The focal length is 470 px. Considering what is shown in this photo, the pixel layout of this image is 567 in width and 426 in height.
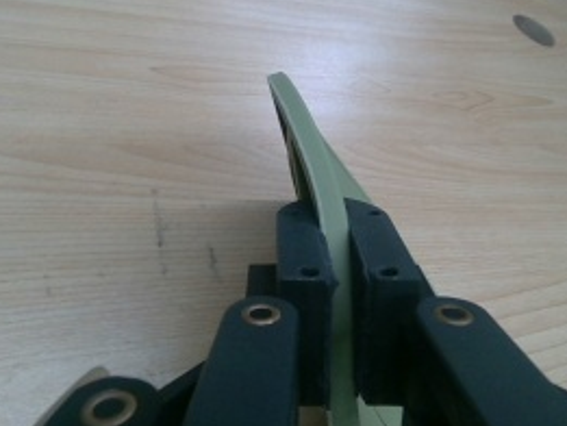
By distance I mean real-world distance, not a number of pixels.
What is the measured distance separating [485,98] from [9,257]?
0.33m

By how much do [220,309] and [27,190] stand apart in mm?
92

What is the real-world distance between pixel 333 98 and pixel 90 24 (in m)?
0.14

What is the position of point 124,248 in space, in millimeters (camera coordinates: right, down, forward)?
(-64, 14, 188)

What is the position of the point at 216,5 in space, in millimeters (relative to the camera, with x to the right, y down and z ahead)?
(-44, -135, 307)

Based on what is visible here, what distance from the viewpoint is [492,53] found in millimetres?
405

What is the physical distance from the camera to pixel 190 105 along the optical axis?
0.809 feet

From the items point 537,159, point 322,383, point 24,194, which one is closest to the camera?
point 322,383

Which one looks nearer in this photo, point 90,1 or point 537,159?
point 90,1

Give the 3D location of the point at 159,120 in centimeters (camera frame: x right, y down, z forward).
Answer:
(-6.2, -4.6, 23.4)

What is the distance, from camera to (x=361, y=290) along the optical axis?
8.2cm

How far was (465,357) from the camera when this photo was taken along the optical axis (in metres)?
0.06

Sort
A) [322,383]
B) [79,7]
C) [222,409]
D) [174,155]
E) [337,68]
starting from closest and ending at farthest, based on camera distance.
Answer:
[222,409], [322,383], [174,155], [79,7], [337,68]

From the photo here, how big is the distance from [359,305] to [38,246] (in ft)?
0.46

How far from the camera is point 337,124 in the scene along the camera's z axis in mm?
278

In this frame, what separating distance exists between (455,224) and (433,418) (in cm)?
20.8

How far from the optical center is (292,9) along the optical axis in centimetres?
33.5

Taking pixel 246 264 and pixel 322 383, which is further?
pixel 246 264

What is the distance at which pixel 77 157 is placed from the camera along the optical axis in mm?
205

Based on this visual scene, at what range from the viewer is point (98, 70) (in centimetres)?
23.8

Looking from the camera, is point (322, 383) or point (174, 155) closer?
point (322, 383)

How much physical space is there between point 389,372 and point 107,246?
13.7cm

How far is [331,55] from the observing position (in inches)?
12.51
